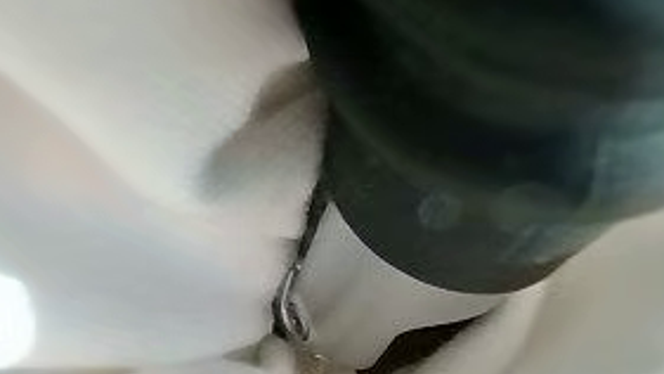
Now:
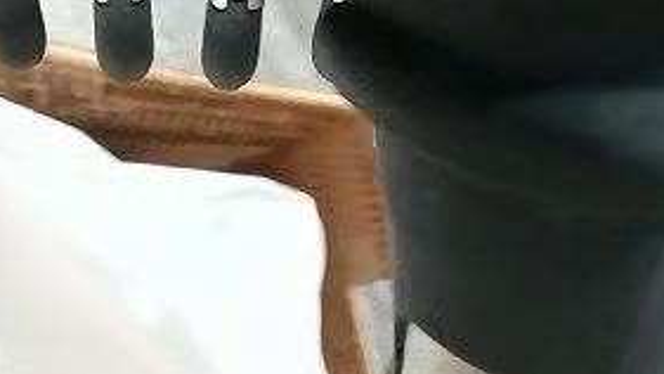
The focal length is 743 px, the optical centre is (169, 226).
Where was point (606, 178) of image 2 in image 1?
on the gripper
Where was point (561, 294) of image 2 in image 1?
on the gripper
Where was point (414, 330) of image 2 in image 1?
on the gripper
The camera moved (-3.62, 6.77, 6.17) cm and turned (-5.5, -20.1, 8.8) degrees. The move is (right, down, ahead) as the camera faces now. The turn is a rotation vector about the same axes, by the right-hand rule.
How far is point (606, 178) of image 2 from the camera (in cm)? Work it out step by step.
Same point in image 1: it moves with the camera, so can't triangulate
Depth by eye ≈ 5.3 cm
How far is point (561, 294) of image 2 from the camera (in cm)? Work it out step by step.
Same point in image 1: it moves with the camera, so can't triangulate
Depth by eye ≈ 6.0 cm
